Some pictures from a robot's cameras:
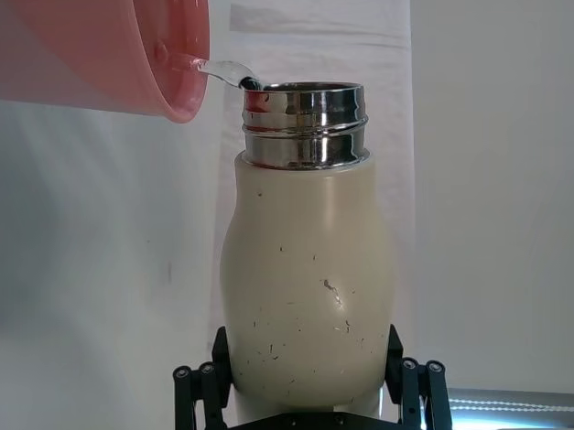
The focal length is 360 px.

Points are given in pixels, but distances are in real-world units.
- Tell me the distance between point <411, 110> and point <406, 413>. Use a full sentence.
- The vector from point <411, 110> to point <406, 413> has a length of 551 millimeters.
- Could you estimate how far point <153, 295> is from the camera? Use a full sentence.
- The distance between the camera and point <153, 295> comes out to 299 millimeters.
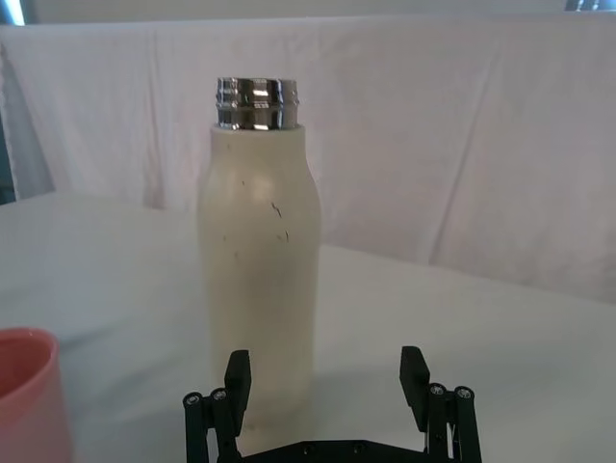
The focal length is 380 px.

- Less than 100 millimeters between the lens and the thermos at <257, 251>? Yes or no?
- No.
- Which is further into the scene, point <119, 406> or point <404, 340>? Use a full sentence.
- Comparing point <119, 406> with point <404, 340>, the object at greater depth is point <404, 340>.
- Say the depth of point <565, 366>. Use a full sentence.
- The distance between the lens and point <565, 366> is 334 millimeters.
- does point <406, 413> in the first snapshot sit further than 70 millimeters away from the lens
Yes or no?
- Yes.
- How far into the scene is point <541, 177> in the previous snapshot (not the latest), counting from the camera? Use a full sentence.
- Along the camera's viewing axis, point <541, 177> in the previous snapshot (not the latest) is 650 millimeters out.
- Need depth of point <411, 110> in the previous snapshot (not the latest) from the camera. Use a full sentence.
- Seen from the camera, point <411, 110> in the previous snapshot (not the latest) lies at a depth of 598 millimeters.
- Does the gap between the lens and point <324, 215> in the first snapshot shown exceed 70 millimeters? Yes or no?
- Yes.
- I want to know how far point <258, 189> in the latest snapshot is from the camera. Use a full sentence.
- The camera is separated from point <258, 189> in the latest snapshot by 178 millimeters.
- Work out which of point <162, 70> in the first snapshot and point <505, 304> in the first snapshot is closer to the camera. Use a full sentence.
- The nearer to the camera, of point <162, 70> in the first snapshot and point <505, 304> in the first snapshot, is point <162, 70> in the first snapshot.
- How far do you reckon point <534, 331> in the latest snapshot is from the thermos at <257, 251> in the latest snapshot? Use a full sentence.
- The 3D distance between point <534, 331> in the latest snapshot and the thermos at <257, 251> in the latest snapshot comes to 330 millimeters.
